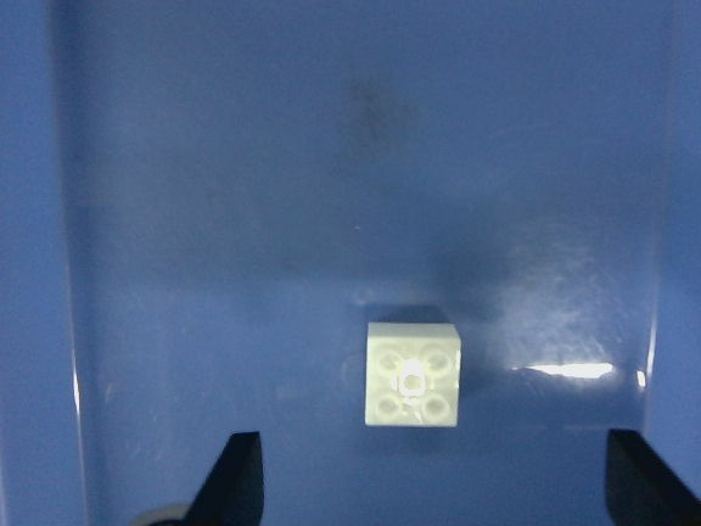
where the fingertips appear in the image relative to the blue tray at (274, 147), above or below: below
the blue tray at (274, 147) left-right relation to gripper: left
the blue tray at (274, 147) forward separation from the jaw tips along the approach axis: 59 millimetres
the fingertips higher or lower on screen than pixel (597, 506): higher
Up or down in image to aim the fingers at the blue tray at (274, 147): up
